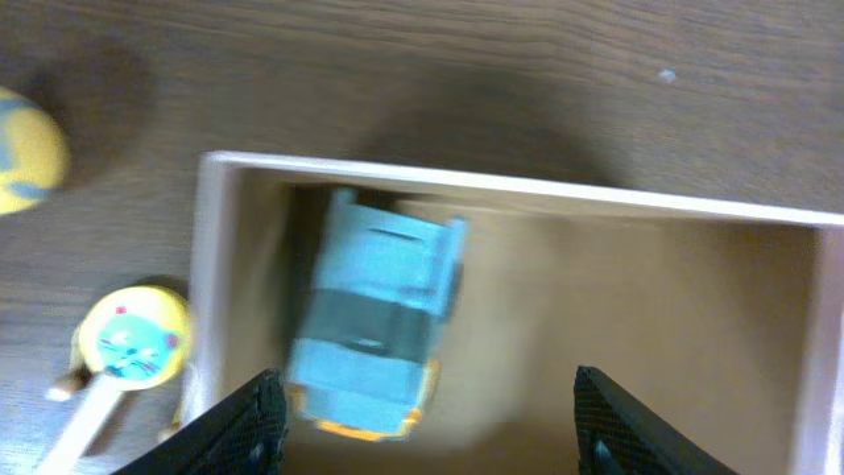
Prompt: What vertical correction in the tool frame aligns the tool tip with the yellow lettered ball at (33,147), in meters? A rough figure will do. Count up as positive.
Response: 0.03

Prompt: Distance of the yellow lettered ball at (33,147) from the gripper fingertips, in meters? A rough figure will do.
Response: 0.20

